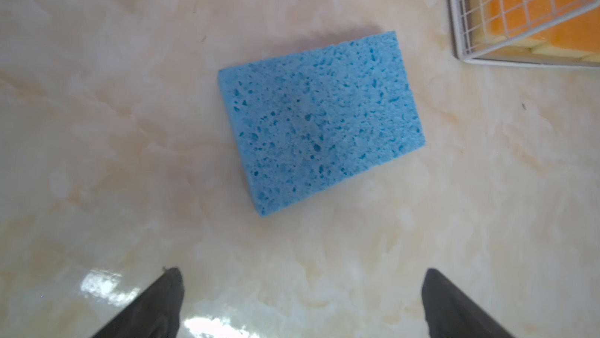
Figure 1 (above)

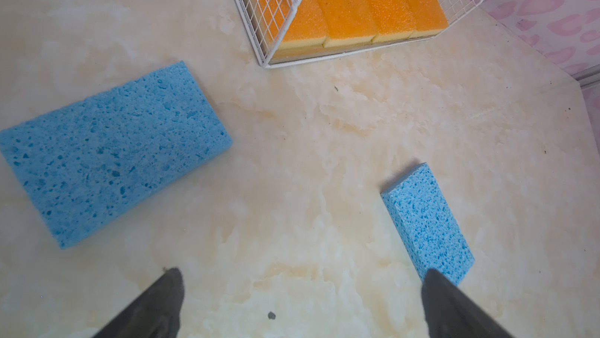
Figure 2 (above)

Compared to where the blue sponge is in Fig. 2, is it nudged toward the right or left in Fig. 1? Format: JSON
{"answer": "right"}

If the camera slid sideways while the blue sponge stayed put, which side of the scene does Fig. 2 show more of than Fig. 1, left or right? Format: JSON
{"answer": "right"}

